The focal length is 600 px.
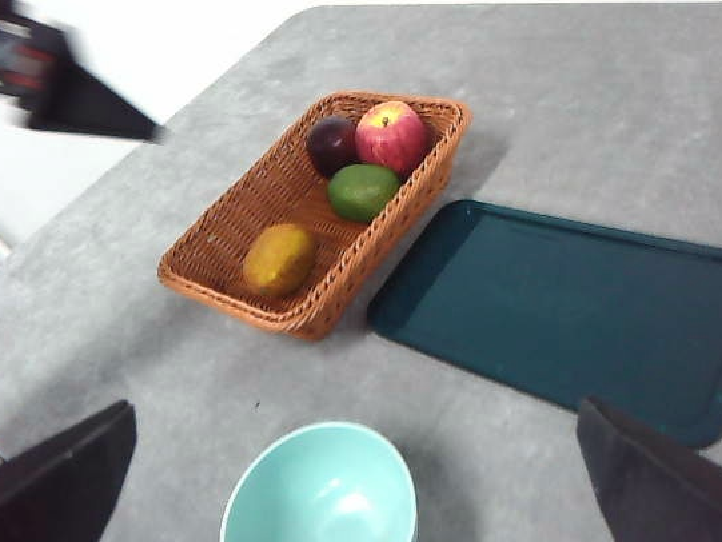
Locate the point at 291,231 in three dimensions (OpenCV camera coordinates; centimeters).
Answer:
(-6.1, -3.4, 52.5)

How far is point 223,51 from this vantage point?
1.26 metres

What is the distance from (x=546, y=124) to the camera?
0.61 metres

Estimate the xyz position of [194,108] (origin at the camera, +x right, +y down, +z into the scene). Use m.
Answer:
(-0.247, -0.241, 0.893)

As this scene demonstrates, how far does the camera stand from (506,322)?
459 mm

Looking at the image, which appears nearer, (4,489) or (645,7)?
(4,489)

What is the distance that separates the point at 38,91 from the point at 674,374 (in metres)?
0.43

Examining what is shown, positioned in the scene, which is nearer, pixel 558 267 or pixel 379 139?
pixel 558 267

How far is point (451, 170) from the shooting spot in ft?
2.00

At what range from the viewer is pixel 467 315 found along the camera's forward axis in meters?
0.47

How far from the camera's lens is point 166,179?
30.63 inches

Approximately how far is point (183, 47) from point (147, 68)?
188 millimetres

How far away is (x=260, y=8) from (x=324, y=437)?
93.0 cm

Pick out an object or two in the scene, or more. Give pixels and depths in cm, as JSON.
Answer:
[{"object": "desk", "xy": [585, 90], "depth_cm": 62.7}, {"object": "flat dark teal tray", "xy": [571, 315], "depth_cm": 44.5}, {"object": "bowl", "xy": [318, 511], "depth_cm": 40.7}]

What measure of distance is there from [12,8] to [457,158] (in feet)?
1.32

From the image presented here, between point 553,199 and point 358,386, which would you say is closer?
point 358,386

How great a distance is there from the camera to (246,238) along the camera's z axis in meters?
0.60

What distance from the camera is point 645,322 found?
423mm
